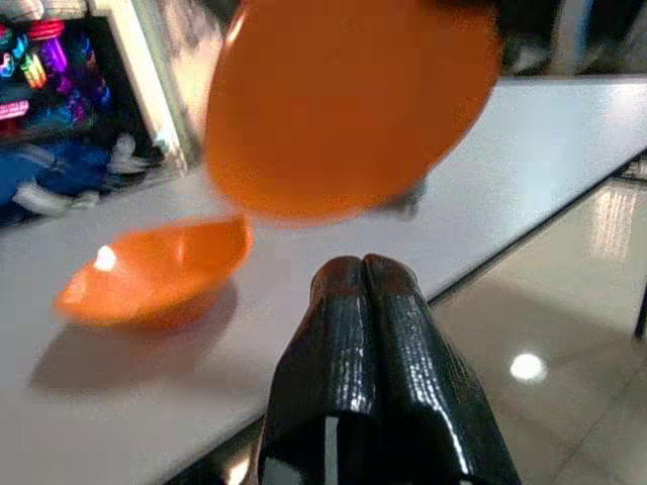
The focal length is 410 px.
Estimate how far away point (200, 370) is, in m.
0.33
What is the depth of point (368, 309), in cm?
7.2
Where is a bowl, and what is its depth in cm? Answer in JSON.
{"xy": [153, 277], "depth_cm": 45.2}
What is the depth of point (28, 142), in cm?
85.7
